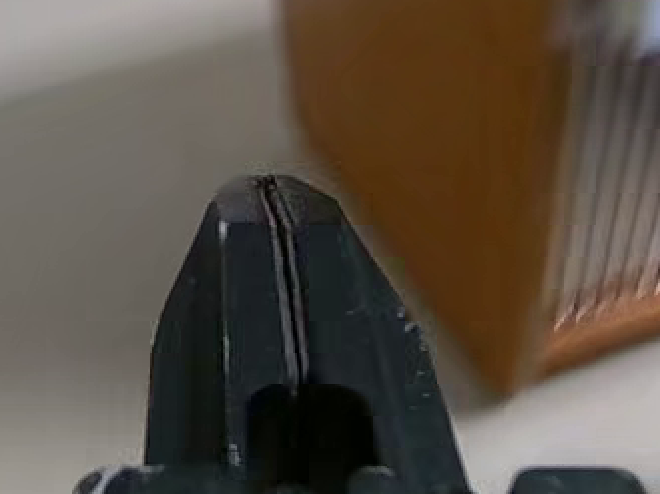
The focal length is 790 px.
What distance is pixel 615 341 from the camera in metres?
0.25

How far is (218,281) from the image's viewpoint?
7.9cm

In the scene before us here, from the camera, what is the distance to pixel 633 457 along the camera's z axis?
215 mm

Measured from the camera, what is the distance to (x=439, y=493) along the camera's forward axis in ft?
0.22

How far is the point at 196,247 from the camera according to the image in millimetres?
85

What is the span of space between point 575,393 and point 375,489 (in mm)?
180

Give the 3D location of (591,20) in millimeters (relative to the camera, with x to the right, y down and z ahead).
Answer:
(55, -49, 172)

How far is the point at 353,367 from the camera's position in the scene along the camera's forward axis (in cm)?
7.3

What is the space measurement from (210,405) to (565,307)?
18.6 centimetres

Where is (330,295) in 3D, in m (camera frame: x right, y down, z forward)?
(0.000, 0.005, 0.079)

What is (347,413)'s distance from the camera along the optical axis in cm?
7.2

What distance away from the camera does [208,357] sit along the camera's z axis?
72 millimetres

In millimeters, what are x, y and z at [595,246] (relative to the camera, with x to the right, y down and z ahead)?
(72, -1, 228)

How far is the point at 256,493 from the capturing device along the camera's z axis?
0.211ft
